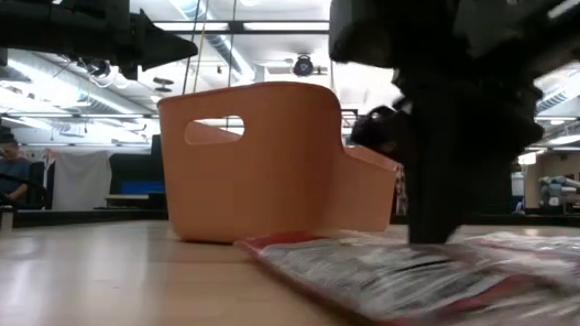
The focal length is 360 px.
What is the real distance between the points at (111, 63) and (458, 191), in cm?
47.8
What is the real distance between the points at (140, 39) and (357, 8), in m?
0.369
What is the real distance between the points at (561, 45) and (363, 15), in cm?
8.2
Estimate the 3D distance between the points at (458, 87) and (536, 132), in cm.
4.7
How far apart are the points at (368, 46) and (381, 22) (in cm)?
2.2
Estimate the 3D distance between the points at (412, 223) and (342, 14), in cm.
11.0
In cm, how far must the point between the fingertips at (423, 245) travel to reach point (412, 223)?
1.2
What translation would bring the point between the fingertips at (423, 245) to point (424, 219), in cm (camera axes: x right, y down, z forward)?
-0.1, -1.3, -0.4
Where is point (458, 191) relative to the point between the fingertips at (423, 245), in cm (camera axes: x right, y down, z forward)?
1.6, -2.6, -0.2
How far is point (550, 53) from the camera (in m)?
0.143
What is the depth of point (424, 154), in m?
0.194
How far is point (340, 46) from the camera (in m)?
0.193
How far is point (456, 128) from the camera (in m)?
0.170
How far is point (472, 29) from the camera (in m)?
0.177
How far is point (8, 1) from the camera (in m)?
0.387
